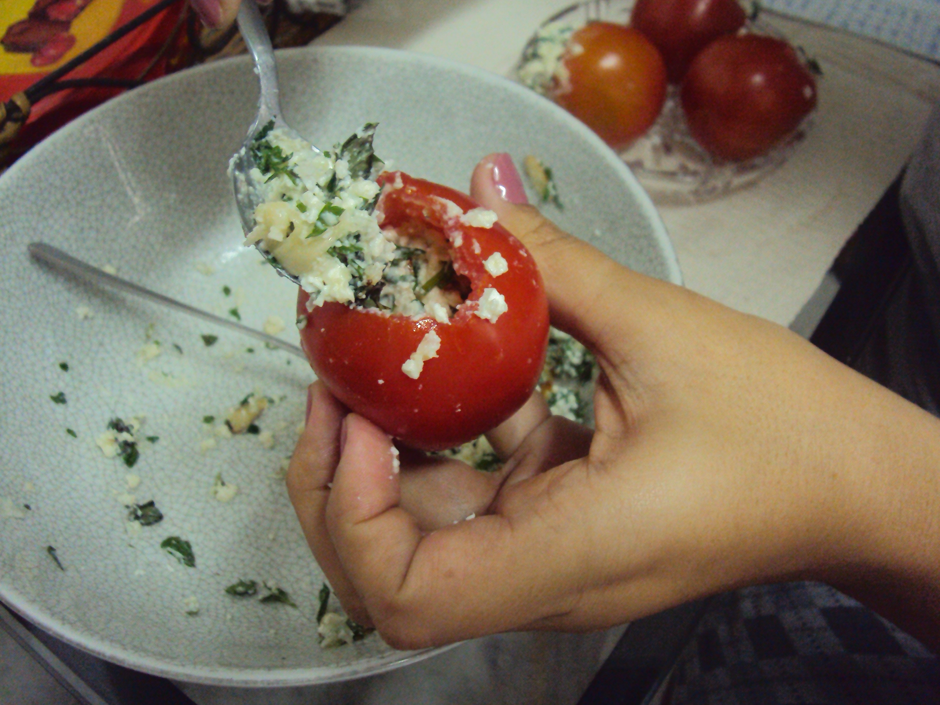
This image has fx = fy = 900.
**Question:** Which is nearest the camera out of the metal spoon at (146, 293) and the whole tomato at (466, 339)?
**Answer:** whole tomato

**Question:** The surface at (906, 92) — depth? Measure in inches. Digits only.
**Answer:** 15.2

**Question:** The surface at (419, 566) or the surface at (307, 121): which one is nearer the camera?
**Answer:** surface at (419, 566)

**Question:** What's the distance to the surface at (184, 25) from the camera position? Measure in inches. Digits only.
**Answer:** 13.2

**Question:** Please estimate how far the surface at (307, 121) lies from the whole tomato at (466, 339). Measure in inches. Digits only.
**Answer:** 5.8

